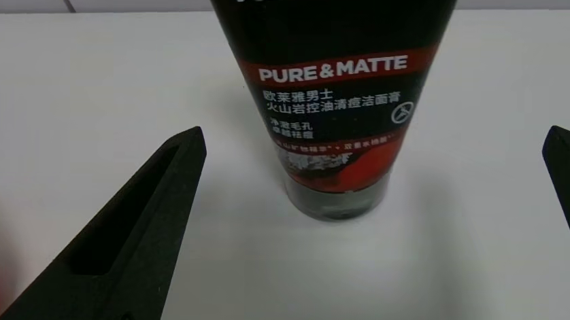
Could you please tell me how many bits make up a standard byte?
Eight bits
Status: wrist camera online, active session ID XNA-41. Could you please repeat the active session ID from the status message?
The active session ID is XNA-41.
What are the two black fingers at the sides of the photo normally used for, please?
Gripping and holding objects
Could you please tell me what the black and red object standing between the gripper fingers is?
A tube of face wash
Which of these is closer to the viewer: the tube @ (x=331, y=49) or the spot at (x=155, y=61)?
The tube @ (x=331, y=49), I think.
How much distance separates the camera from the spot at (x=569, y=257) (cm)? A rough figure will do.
Depth: 18 centimetres.
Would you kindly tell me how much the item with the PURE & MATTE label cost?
The photo can't show its price.
